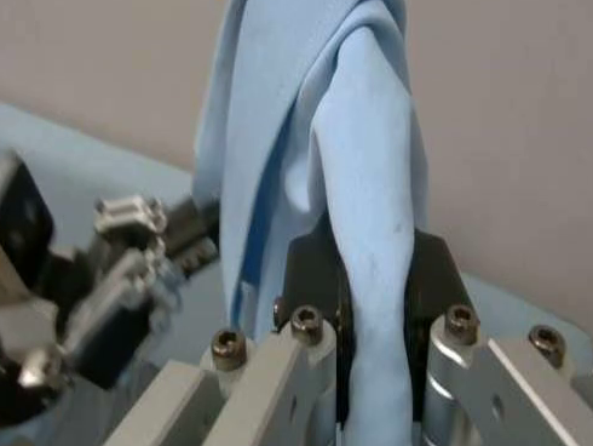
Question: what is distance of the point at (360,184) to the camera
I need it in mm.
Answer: I'd estimate 114 mm.

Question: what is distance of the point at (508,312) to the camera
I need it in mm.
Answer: 630 mm from the camera.

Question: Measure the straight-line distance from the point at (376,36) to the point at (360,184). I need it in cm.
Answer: Just about 4.1 cm.

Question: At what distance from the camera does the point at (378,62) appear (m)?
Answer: About 0.122 m.

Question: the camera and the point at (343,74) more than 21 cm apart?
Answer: Nope

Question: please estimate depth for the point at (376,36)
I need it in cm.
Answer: It's 12.9 cm away.

